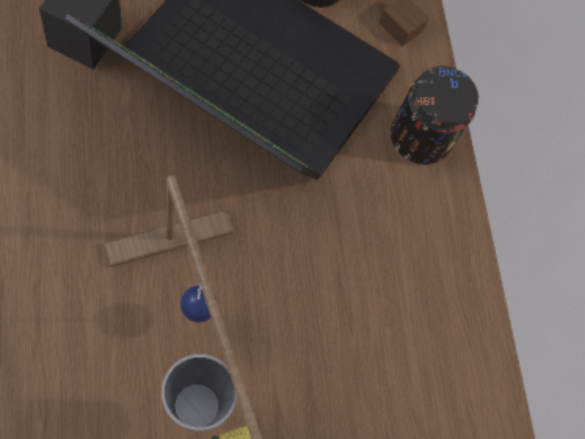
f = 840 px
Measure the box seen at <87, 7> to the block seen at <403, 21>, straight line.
43 centimetres
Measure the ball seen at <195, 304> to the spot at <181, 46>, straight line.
40 centimetres
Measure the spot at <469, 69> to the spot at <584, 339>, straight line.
76 centimetres
